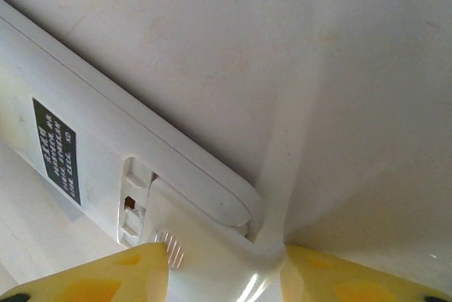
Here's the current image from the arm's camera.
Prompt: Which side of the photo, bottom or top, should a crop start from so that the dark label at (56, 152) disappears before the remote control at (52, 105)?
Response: bottom

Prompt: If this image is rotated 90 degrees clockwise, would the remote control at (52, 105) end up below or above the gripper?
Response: above

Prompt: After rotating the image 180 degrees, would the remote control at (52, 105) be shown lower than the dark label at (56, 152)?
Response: yes

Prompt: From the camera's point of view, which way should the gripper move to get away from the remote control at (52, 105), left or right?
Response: right

